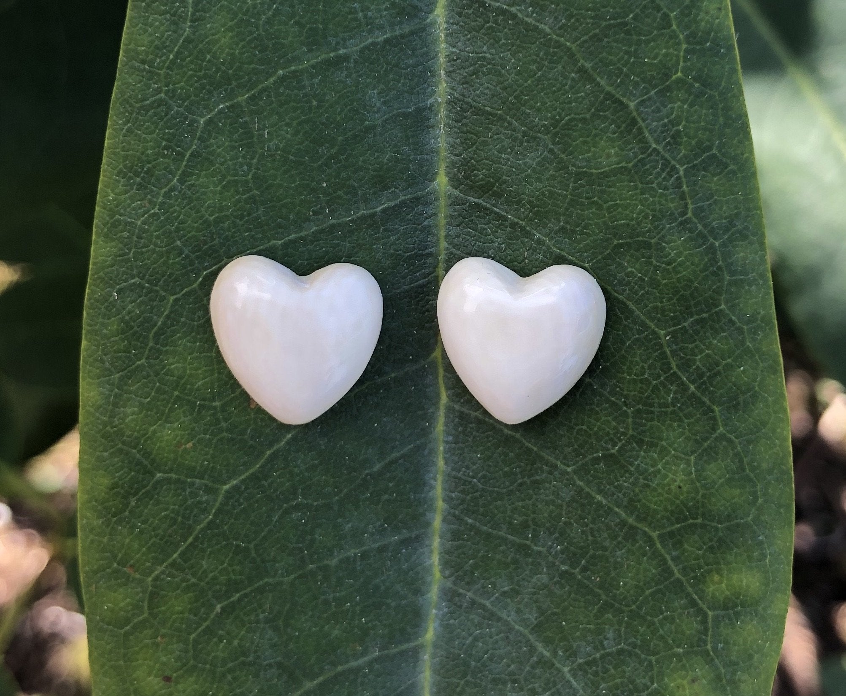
The breadth of the white heart-shaped stone at (296, 332) is about 1.0 cm.
From the viewpoint of this photo, the white heart-shaped stone at (296, 332) is 7.0 cm away.
